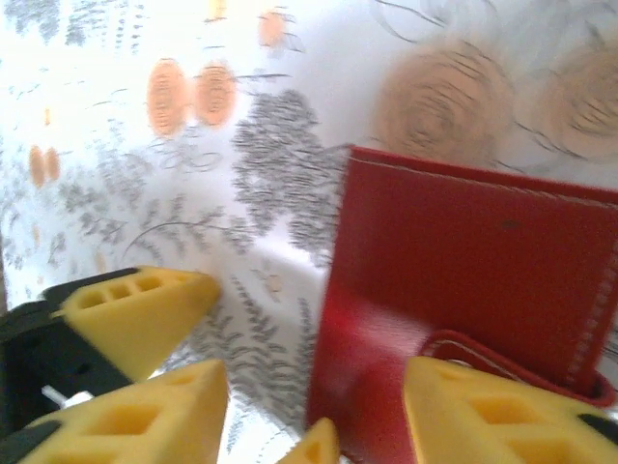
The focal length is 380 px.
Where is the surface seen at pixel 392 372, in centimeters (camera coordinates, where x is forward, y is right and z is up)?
(10.9, 2.3, -4.1)

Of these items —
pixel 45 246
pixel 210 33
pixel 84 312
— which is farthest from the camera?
pixel 45 246

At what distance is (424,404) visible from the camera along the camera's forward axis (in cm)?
8.0

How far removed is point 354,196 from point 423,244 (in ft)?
0.082

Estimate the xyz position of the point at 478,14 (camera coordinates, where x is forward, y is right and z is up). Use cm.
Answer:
(10.1, 4.5, 5.9)

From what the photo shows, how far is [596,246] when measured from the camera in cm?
7.6

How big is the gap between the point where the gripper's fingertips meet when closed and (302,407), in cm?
7.8

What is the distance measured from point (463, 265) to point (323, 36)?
93mm

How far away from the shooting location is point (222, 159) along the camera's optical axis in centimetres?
17.4

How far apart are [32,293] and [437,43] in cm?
44.6

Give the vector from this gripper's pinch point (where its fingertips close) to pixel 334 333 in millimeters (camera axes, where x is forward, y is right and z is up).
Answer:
(31, 6, 2)

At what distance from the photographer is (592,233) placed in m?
0.076

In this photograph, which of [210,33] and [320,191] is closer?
[320,191]

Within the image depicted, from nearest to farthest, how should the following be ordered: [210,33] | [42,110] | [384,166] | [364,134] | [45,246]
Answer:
[384,166], [364,134], [210,33], [42,110], [45,246]

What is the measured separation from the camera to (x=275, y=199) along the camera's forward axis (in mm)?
156

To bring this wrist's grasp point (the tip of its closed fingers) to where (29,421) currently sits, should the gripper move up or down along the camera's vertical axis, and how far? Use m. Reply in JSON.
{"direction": "down", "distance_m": 0.027}

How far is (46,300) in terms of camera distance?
0.502 feet

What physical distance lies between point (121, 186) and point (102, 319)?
0.114 meters

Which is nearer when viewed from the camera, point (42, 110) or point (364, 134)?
point (364, 134)

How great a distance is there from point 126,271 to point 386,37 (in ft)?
0.483

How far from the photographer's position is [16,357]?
138 millimetres

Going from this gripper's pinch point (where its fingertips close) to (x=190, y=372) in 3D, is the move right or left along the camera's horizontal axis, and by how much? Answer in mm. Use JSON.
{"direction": "left", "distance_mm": 28}

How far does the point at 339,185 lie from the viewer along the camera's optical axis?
0.445ft

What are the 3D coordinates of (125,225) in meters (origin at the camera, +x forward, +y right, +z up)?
(0.241, -0.120, 0.004)

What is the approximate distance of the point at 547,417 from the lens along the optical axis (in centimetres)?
6.3

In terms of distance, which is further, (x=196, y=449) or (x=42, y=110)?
(x=42, y=110)

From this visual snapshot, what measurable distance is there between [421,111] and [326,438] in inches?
4.07
